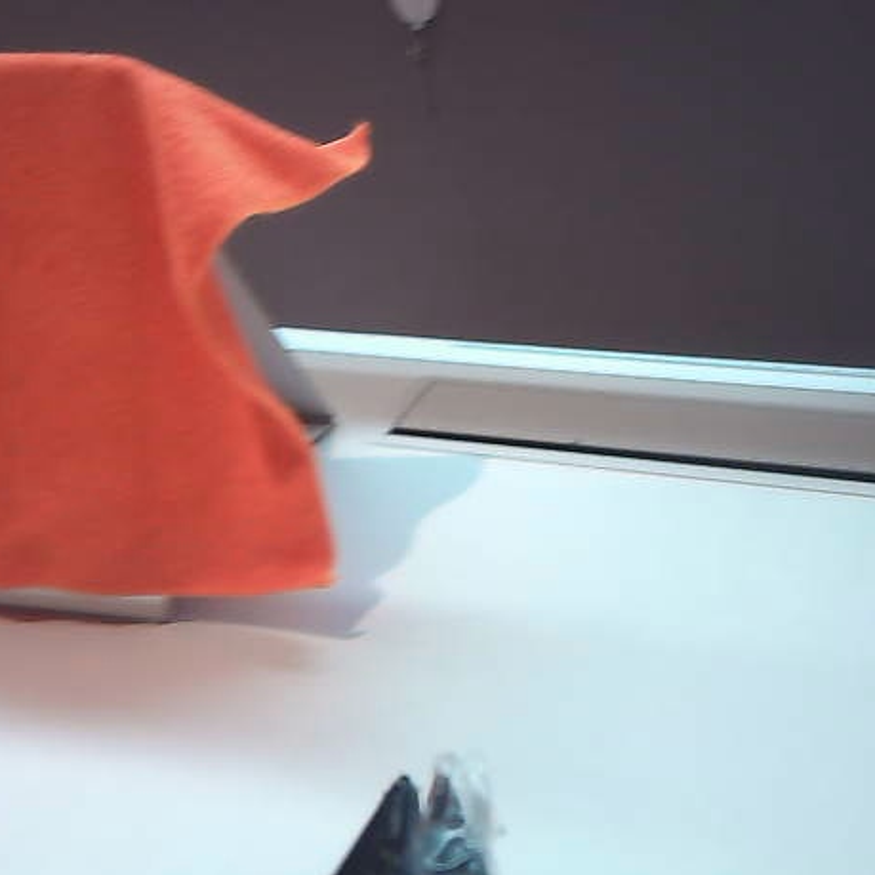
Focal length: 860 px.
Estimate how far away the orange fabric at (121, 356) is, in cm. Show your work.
Physical size ≈ 21.3 cm
Opposite edges: (116, 592), (128, 60)
Size in the image = sqrt((128 - 116)^2 + (592 - 60)^2) = 532 px
Distance = focal length * physical size / size in the image = 860 * 21.3 / 532 = 34.4 cm
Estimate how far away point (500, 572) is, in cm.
41.6
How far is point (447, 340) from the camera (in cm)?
65.4
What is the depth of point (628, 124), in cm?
55.0
